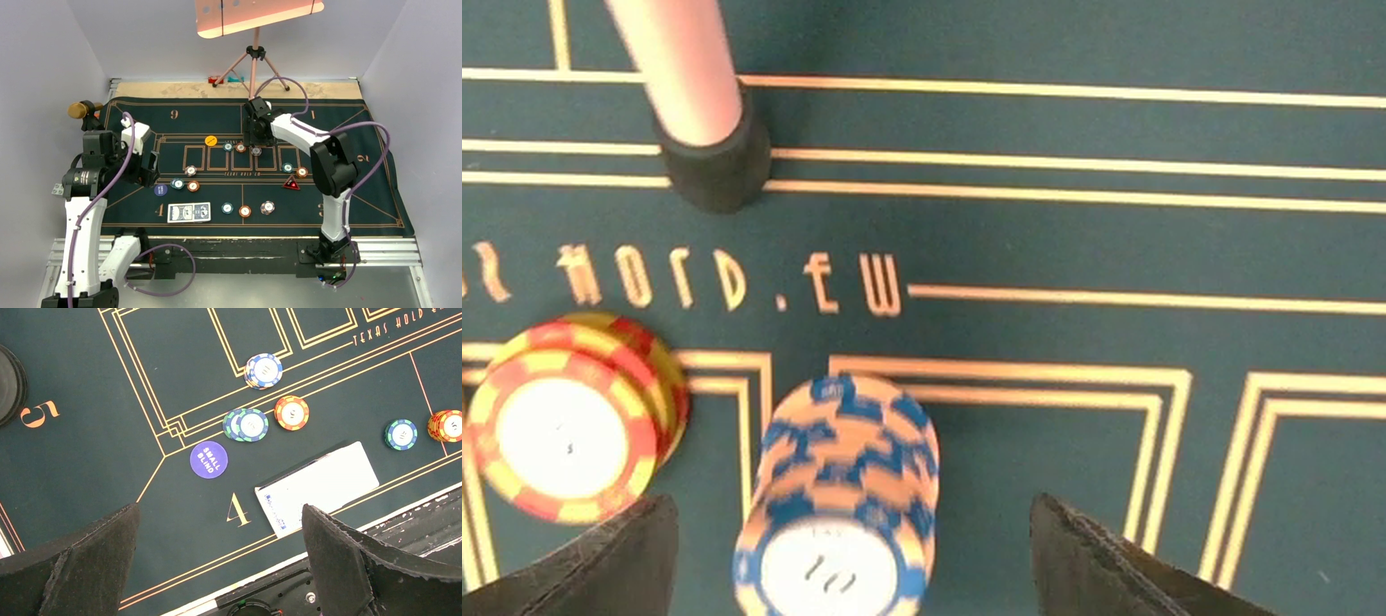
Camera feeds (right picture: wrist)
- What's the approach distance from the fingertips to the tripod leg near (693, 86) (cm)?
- 2.9 cm
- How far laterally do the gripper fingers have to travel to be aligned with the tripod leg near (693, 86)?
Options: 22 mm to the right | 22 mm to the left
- 22 mm to the left
